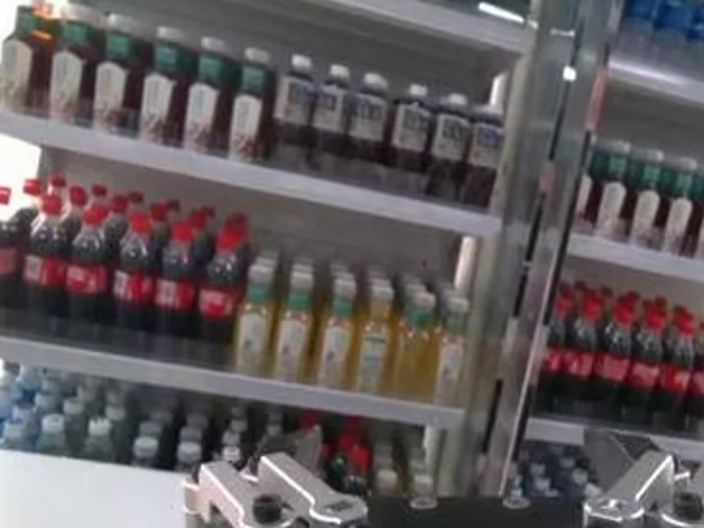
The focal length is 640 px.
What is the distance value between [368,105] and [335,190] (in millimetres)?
166

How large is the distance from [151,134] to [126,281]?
250 mm

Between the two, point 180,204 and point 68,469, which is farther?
point 180,204

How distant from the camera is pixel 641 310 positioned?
4.470ft

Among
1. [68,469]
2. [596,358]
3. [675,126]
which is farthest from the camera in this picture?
[675,126]

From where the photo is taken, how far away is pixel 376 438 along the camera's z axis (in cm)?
133.9

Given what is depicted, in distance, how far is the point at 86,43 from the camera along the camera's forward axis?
109.8 cm

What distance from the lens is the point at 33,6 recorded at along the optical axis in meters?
1.084

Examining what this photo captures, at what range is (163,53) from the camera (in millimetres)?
1106

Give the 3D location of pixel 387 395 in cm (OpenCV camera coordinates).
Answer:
(6.7, 24.0, 116.2)

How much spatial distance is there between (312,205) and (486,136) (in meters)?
0.439

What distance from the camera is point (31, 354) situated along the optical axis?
1.087 metres

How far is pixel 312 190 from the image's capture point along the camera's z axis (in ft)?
3.631

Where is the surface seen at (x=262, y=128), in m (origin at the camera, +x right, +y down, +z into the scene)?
(-0.153, -0.234, 1.137)

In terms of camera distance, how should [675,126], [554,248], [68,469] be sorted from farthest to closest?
[675,126] → [554,248] → [68,469]

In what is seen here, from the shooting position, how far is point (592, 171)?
1196 millimetres

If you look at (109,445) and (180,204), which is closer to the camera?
(109,445)

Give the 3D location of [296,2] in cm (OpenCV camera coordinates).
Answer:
(-10.1, -49.1, 123.5)

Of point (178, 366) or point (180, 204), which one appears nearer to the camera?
point (178, 366)

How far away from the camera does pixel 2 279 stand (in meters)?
1.095

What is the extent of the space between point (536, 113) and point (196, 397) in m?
0.875

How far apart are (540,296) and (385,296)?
0.277 metres

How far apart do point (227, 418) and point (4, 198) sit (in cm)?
56.2
